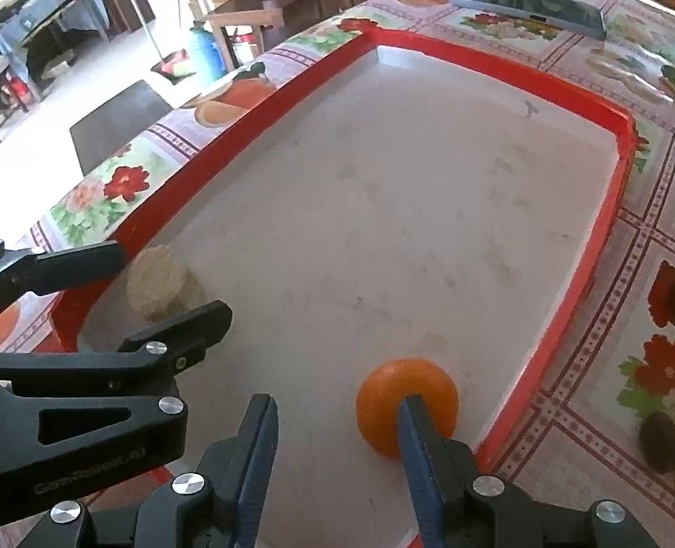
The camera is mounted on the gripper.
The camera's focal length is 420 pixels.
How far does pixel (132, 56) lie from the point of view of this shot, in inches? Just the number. 94.4
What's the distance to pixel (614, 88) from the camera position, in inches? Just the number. 10.1
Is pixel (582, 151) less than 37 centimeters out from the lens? Yes.
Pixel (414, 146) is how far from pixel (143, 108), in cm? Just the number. 90.2
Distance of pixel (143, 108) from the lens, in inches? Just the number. 35.2
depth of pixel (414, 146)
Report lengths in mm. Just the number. 239
